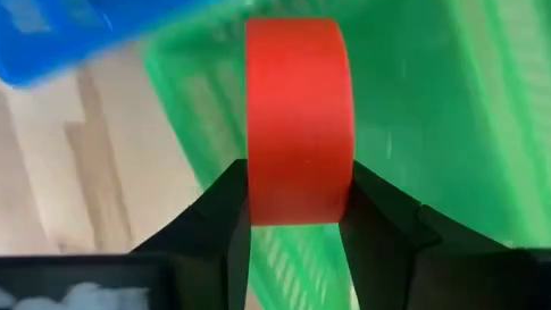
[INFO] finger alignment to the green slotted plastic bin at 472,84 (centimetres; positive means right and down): (7, -1)
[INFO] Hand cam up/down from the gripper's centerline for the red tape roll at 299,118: up
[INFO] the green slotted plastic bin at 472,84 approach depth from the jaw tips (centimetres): 5
